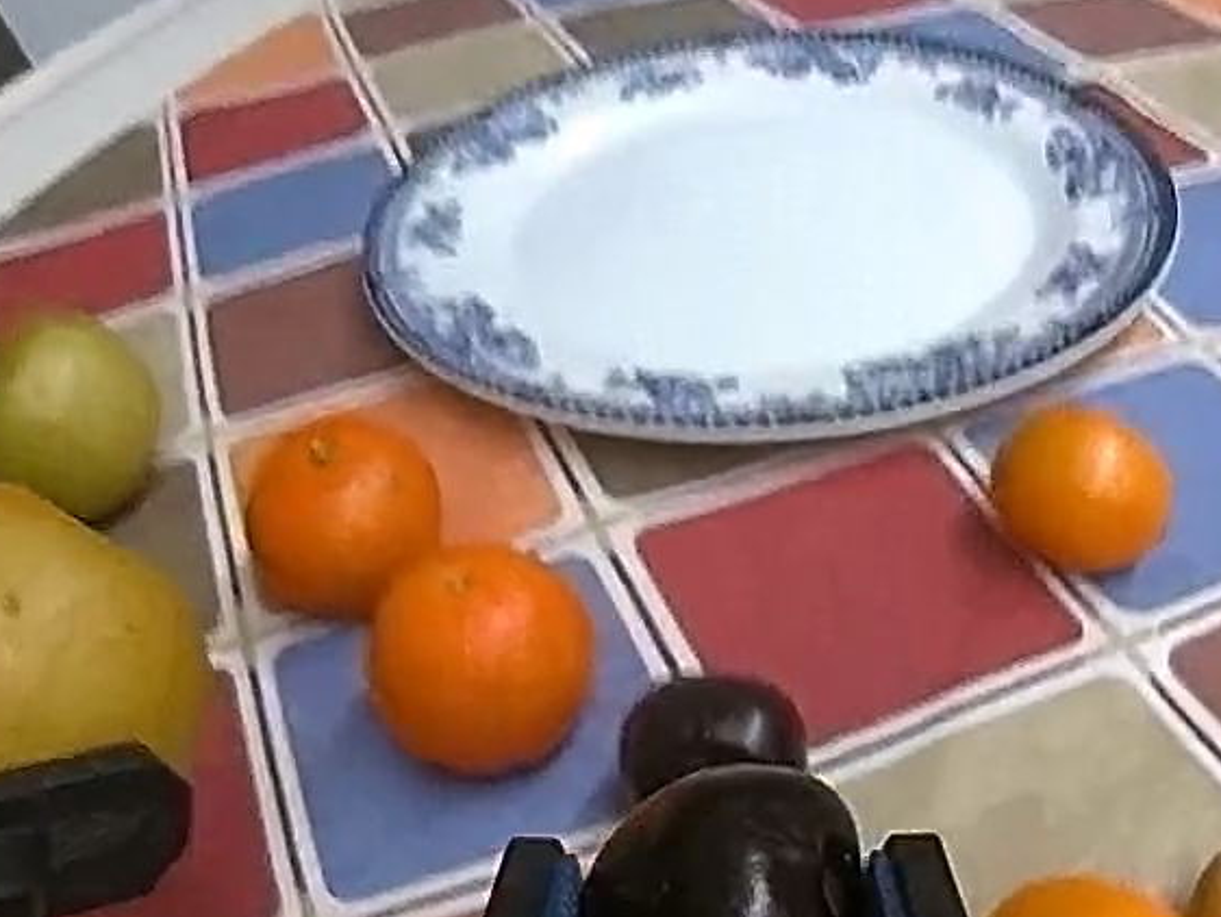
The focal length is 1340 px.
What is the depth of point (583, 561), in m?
0.267
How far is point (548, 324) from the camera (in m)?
0.322
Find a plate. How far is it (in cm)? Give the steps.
Pixel: (778, 231)
Edges: (365, 245), (1173, 231)
Apparent size = √((1173 − 365)² + (245 − 231)²) = 808 px
Actual size ≈ 21.0 cm
Distance = focal length × actual size ÷ apparent size = 1340 × 21.0 ÷ 808 = 34.8 cm
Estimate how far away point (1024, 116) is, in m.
0.379
